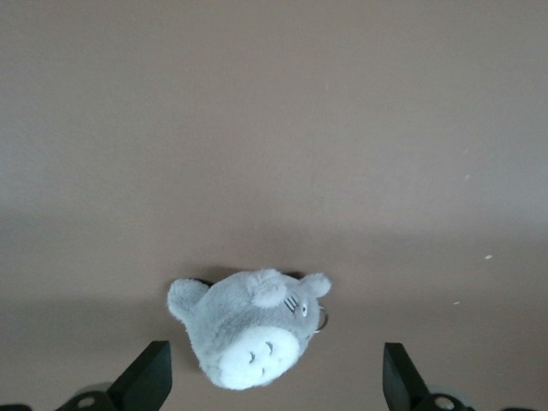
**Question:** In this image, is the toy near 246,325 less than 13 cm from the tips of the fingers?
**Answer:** Yep.

